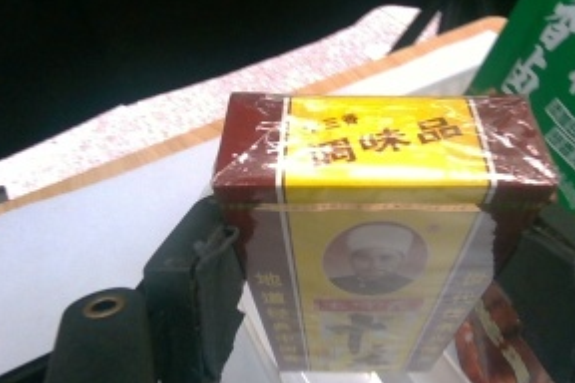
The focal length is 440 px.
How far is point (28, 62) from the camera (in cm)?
93.6
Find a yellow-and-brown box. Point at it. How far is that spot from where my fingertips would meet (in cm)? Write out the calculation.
Where the fingertips would meet: pixel (366, 220), depth: about 11.2 cm
Yellow-and-brown box: pixel (382, 190), depth: about 6.8 cm
Ahead = object depth - fingertip depth = 6.8 - 11.2 = -4.4 cm
Right of the fingertips: about -0.1 cm
Down from the fingertips: about -0.7 cm
Distance = sqrt(ahead^2 + right^2 + down^2) = sqrt((-4.4)^2 + (-0.1)^2 + (-0.7)^2) = 4.5 cm
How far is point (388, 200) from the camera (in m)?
0.069
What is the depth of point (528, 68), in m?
0.190
